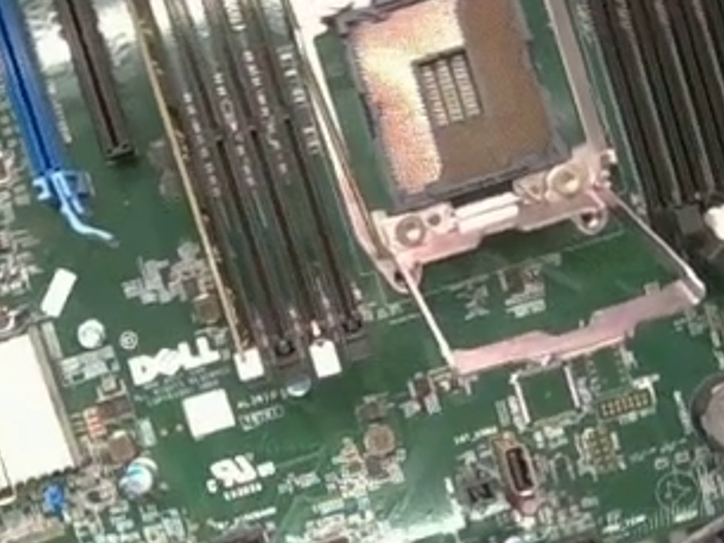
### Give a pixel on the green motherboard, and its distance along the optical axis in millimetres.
(210, 385), 274 mm

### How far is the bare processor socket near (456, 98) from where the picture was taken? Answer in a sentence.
Looking through the camera, the bare processor socket near (456, 98) is about 276 mm away.

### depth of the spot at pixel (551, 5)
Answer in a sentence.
The range from the camera to the spot at pixel (551, 5) is 277 mm.

